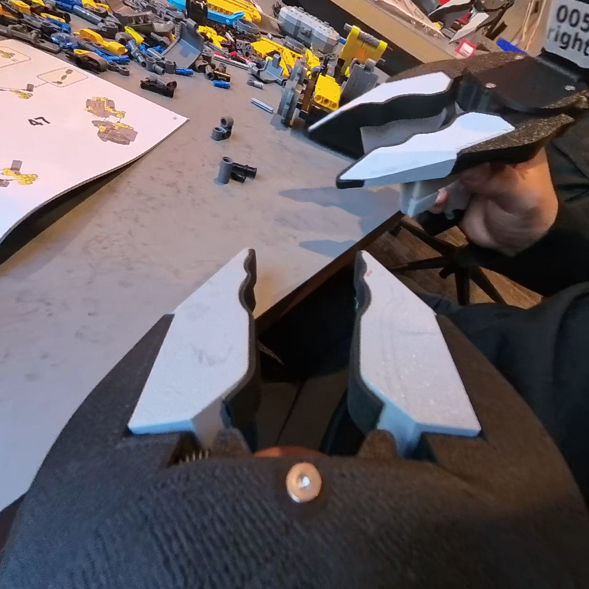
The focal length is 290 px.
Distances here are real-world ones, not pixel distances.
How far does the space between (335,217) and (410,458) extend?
0.180m

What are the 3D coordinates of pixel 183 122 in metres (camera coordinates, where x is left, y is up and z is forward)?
(0.084, 0.133, 0.220)

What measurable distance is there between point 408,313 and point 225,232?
11.9cm

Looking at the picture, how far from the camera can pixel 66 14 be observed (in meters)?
0.244

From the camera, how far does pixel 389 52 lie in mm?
586

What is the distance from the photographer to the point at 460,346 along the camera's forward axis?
8.0 cm

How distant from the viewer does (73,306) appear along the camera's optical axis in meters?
0.121

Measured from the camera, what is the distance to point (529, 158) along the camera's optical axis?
0.509ft

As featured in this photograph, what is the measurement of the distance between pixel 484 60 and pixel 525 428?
236 millimetres

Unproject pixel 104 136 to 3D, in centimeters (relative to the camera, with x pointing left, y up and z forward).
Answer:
(11.6, 9.8, 18.0)

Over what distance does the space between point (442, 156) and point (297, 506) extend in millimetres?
169

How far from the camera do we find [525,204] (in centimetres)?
19.8

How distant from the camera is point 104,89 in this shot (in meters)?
0.210

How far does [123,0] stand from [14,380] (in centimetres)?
39.8

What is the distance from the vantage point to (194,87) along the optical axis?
0.857 feet

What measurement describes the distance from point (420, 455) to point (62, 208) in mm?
178

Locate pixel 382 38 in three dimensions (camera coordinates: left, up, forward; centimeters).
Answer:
(-19.0, 54.7, 58.1)

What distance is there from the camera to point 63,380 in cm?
10.6
